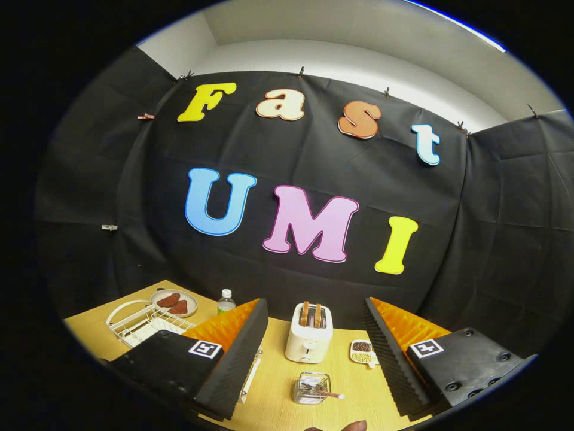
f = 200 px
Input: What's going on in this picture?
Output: A two-fingered gripper is held over a wooden table set with a toaster, a plate of food, a bottle and a few other items, in front of a black cloth with colorful letters on it.
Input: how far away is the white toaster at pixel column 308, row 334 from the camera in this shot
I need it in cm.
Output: 42.7
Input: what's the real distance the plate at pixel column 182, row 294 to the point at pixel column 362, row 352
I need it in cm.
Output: 76.3
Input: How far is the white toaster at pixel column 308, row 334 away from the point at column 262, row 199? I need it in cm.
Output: 59.2
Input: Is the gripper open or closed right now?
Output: The gripper is open.
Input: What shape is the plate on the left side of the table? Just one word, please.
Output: Round
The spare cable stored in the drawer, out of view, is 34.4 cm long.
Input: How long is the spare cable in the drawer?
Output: 34.4 cm
